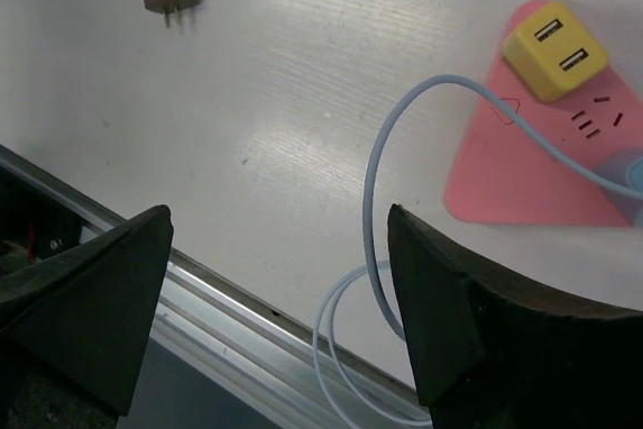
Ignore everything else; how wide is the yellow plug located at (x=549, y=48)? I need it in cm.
3.7 cm
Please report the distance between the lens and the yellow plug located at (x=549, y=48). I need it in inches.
8.1 in
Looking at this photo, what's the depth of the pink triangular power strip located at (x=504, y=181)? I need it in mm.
254 mm
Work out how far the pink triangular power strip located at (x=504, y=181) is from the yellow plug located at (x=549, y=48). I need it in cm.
8.1 cm
